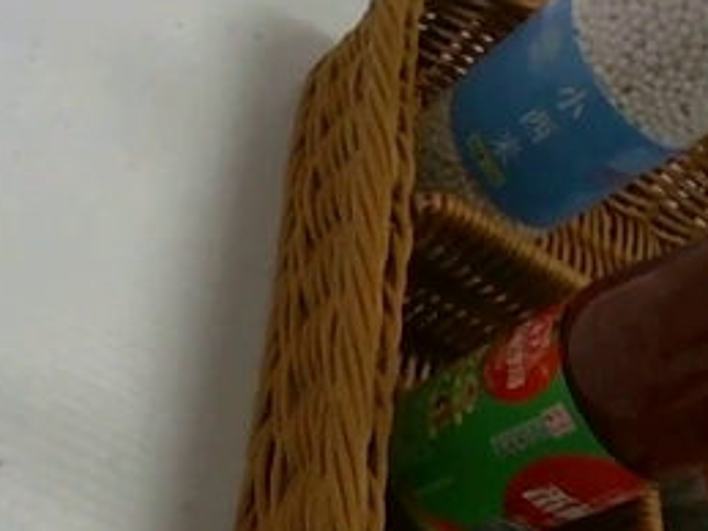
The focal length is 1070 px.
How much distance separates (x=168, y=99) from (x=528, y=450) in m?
0.169

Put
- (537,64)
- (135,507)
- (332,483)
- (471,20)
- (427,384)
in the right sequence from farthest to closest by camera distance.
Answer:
(471,20) → (537,64) → (427,384) → (135,507) → (332,483)

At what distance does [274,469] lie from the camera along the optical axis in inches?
11.23

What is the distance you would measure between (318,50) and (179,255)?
0.412ft

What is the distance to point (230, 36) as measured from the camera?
1.289 ft

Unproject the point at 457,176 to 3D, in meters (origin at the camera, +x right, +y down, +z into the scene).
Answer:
(0.032, -0.027, 0.356)

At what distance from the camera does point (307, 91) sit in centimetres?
38.8

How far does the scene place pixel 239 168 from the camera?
0.362 meters

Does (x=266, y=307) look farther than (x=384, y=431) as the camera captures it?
Yes

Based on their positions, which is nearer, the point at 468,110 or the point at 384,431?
the point at 384,431

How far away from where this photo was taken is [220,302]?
1.079ft

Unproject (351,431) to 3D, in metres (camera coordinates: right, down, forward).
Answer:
(-0.001, 0.039, 0.251)

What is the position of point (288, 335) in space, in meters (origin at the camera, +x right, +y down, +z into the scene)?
(-0.020, 0.021, 0.317)

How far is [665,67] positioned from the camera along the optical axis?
311 mm

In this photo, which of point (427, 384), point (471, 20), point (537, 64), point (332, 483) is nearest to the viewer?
point (332, 483)

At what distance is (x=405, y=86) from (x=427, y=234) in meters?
0.046

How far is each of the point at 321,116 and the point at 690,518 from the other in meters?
0.172

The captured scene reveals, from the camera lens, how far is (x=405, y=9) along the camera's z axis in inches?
13.74

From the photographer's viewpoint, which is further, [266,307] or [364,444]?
[266,307]

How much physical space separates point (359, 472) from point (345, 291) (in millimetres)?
58

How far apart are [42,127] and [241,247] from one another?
0.238 ft

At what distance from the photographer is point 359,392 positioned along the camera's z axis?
0.844 feet

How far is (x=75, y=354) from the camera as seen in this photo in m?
0.287
